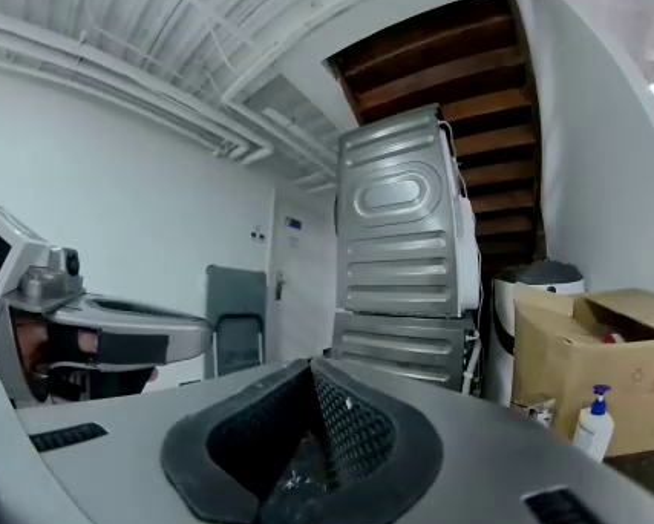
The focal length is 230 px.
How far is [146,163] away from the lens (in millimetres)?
1452

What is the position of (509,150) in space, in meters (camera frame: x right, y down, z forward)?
(1.341, -0.777, 1.349)

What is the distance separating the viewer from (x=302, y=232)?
9.953 feet

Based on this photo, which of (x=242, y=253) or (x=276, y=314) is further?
(x=276, y=314)

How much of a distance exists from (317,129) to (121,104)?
1.826 m

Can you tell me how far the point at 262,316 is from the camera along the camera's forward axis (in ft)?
7.103

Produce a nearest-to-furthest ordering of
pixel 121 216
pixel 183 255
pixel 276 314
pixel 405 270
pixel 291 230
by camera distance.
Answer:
pixel 405 270
pixel 121 216
pixel 183 255
pixel 276 314
pixel 291 230

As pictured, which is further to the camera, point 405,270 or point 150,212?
point 150,212

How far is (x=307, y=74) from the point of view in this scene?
1269 millimetres

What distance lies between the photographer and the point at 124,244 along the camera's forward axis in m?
1.334

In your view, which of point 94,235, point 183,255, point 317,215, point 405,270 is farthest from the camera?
point 317,215

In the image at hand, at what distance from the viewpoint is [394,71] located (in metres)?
1.251

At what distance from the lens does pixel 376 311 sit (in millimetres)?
851

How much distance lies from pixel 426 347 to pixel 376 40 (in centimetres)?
181.7

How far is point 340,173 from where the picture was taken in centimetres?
100.7

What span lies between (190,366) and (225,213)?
1434 millimetres

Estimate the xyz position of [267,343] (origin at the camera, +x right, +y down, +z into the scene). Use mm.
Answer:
(-643, 907, 2420)

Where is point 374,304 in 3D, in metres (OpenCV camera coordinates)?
(0.178, 0.158, 0.858)

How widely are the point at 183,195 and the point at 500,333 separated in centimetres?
249.8

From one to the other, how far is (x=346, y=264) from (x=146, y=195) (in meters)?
1.674

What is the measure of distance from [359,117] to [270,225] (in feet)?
5.001

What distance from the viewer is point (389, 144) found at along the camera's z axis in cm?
88.6

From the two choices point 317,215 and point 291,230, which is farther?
point 317,215
